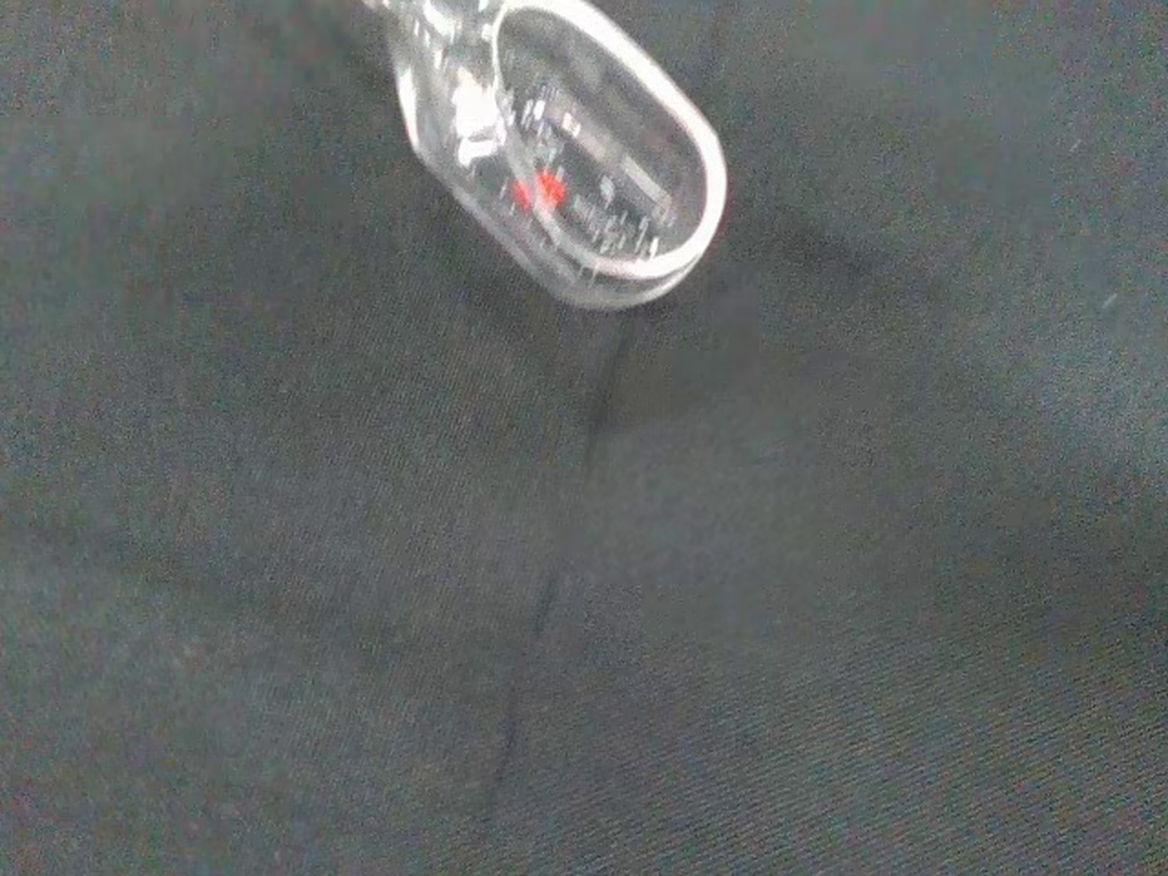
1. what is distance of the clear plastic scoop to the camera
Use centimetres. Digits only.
18.7
